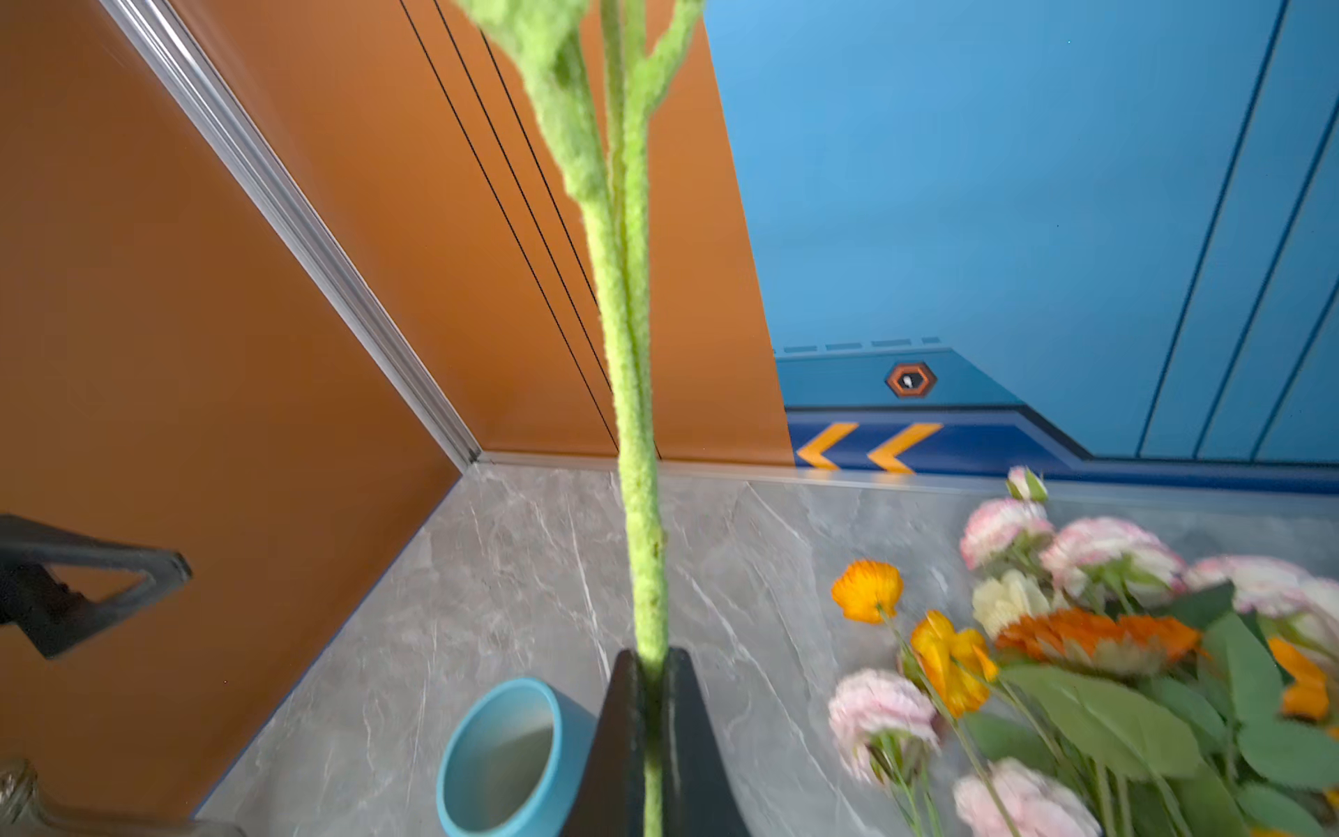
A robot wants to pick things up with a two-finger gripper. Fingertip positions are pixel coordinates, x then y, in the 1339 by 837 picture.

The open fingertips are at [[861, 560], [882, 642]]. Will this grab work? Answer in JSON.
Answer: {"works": true}

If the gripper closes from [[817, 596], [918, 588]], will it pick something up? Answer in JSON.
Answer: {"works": true}

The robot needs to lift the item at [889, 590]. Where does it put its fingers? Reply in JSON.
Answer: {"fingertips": [[832, 577], [908, 616]]}

